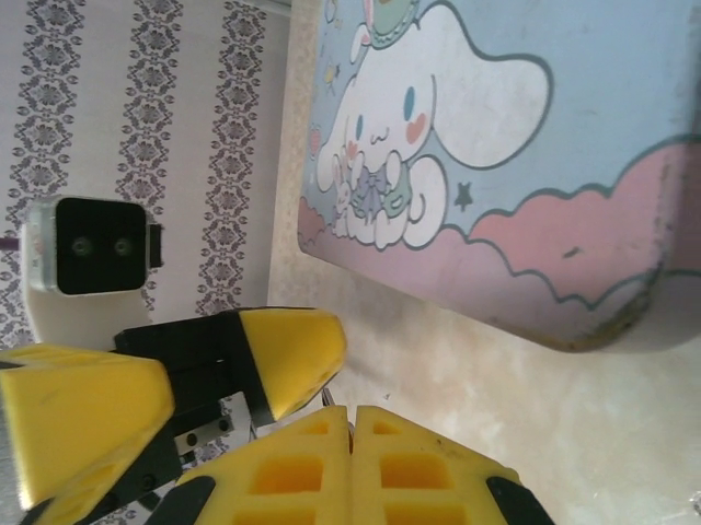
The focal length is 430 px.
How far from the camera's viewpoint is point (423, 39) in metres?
0.10

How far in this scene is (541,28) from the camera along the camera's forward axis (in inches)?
2.54

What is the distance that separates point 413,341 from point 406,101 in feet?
0.53

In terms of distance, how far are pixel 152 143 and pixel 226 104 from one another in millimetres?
136

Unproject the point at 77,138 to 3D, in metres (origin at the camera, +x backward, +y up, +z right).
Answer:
(-0.636, 0.192, -0.408)

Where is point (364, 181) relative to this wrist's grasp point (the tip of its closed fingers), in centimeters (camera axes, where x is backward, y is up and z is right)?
(-3.8, 6.2, 0.3)

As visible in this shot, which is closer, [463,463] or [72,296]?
[463,463]

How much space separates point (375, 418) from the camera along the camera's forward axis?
0.08 meters

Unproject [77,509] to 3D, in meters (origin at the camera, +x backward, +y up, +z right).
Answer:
(-0.119, -0.068, -0.076)

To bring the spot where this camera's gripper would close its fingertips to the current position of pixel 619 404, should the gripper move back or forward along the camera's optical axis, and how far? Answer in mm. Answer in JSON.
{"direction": "forward", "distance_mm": 33}

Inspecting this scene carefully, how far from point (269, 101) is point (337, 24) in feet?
2.04

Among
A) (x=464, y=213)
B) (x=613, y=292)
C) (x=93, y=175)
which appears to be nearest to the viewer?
(x=613, y=292)

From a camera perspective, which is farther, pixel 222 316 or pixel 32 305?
pixel 222 316

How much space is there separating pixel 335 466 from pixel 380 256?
0.06 meters

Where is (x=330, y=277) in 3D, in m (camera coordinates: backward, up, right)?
(-0.393, -0.009, -0.019)

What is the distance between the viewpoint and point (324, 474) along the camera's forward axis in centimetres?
6.6

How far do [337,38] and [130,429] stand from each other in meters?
0.15

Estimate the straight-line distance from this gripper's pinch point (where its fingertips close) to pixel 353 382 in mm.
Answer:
233

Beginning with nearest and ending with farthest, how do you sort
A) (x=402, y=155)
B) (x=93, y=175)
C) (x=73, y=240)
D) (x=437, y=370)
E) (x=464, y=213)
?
(x=464, y=213) < (x=402, y=155) < (x=73, y=240) < (x=437, y=370) < (x=93, y=175)

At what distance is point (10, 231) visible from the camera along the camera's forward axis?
1.986 feet

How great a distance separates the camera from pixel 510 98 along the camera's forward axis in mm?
70

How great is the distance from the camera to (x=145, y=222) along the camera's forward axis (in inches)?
8.16

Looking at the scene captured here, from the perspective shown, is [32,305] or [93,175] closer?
[32,305]

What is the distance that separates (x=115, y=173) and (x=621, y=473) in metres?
0.72

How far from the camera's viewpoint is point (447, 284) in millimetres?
84

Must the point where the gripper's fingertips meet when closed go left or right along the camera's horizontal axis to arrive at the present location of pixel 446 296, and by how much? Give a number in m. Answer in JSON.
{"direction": "right", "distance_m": 0.018}

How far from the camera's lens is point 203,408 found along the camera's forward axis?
0.719 feet
